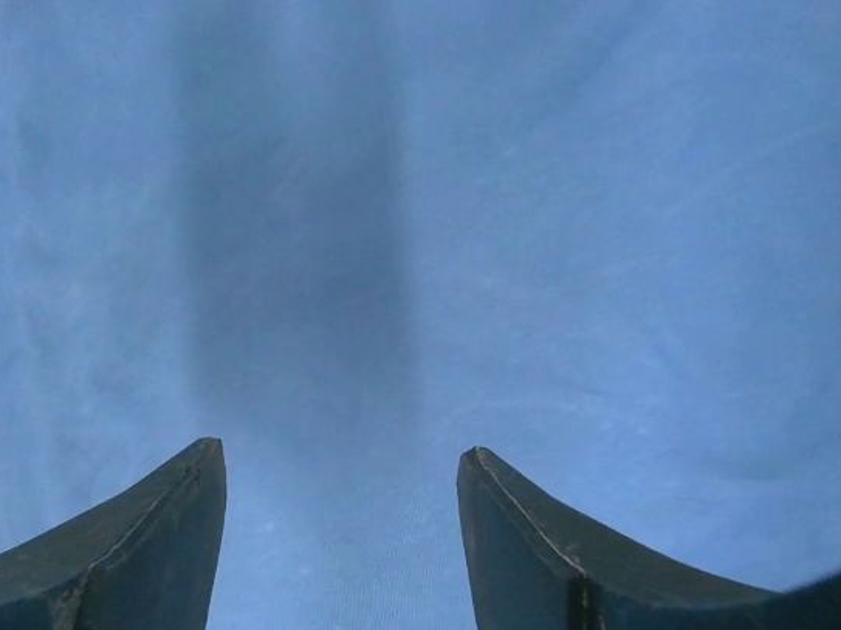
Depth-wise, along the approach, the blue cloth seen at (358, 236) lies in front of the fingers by 2.6 in.
